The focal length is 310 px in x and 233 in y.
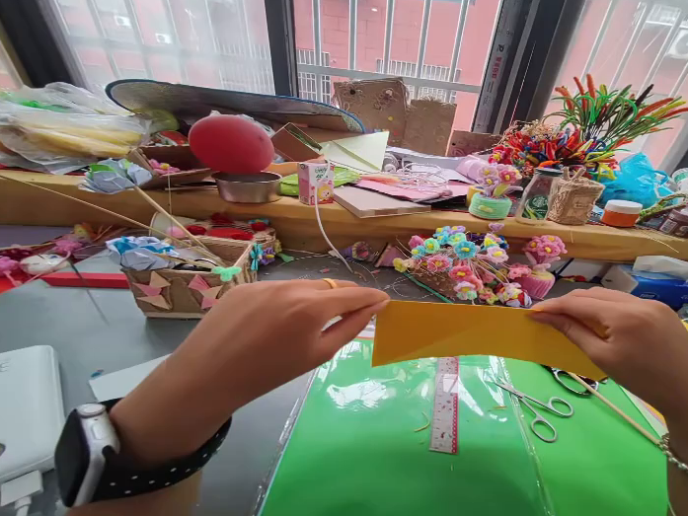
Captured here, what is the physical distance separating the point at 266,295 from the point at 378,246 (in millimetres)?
486

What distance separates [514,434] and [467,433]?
0.05 meters

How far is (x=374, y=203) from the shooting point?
0.55 m

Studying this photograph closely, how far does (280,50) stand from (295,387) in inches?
44.52

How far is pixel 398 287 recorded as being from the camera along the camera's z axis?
0.52 metres

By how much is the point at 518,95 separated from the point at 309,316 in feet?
3.65

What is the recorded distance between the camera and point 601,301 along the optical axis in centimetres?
15.3

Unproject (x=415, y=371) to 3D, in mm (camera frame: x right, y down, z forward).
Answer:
(81, 172, 351)

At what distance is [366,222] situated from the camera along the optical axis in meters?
0.55

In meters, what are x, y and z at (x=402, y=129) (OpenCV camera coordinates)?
(0.189, -0.559, 0.995)

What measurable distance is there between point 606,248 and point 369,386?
51.4cm

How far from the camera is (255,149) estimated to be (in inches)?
20.89

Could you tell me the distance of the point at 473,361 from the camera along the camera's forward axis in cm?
35.5

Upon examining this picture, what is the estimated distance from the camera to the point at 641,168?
0.54m

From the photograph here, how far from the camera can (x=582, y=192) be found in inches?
17.80

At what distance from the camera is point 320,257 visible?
612mm

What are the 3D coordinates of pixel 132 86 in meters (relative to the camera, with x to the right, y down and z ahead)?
(-0.448, -0.507, 0.833)
